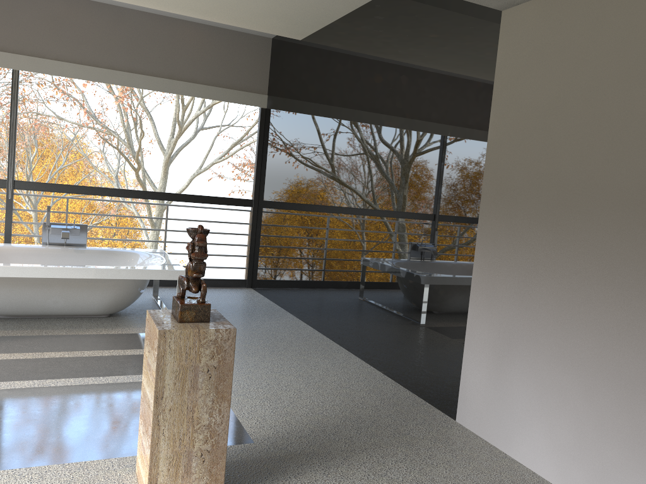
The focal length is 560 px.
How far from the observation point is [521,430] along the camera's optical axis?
277 centimetres

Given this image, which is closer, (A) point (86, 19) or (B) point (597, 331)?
(B) point (597, 331)

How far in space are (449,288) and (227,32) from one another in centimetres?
444

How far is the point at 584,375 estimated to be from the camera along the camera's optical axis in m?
2.45

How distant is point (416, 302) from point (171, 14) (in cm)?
432

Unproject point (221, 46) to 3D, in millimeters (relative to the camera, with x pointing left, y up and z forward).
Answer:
(1154, 2168, 6375)

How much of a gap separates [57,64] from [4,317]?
2697 millimetres

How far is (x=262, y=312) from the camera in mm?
5584

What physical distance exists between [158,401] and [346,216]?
9.23 feet

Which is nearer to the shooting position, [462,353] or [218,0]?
[462,353]

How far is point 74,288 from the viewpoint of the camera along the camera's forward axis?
4.49 metres

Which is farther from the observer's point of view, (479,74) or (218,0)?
(218,0)

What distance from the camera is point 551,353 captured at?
263cm

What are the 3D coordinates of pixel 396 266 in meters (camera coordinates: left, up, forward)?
(-0.51, -0.21, 3.89)

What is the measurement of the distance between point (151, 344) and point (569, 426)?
1.86m

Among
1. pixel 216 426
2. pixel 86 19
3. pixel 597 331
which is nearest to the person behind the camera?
pixel 216 426

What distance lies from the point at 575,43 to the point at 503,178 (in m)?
0.73

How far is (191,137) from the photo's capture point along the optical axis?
796 inches

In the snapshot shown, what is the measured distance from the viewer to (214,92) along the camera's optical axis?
6387mm

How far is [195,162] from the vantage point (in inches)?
323

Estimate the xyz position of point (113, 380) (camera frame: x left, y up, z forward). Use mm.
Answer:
(1258, -871, 3366)

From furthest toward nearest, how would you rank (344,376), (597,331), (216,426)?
(344,376) → (597,331) → (216,426)

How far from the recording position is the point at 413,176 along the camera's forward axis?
3.75 m
